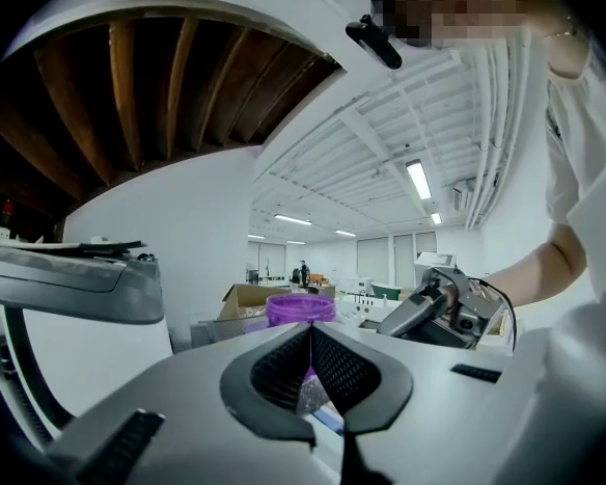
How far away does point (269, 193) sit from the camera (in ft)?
10.449

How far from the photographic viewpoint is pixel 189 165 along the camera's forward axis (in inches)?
47.31

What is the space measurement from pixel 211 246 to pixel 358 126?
1.844 meters

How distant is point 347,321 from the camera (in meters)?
0.457

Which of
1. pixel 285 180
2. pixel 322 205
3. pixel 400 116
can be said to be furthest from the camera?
pixel 322 205

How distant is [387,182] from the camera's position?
8.199 feet

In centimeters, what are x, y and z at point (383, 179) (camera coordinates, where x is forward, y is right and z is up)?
(241.6, 138.4, 110.3)

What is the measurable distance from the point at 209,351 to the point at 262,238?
15.771 feet

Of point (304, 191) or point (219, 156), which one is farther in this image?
point (304, 191)

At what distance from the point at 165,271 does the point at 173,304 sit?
309mm

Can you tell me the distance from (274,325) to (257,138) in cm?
196.8

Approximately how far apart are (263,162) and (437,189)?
10.422 ft

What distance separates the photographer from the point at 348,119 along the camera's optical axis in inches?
46.95

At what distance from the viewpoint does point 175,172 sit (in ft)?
3.688

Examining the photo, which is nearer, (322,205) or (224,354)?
(224,354)

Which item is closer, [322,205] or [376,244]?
[322,205]

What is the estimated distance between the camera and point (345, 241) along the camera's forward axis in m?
5.505

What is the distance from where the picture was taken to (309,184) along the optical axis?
113.92 inches

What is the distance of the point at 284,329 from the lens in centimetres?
9.4

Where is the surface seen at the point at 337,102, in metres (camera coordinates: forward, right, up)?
(0.999, 0.271, 1.134)

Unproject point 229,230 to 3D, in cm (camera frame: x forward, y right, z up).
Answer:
(155.5, -76.5, 13.1)

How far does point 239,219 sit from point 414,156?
2245 mm

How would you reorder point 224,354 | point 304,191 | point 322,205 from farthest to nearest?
point 322,205 → point 304,191 → point 224,354
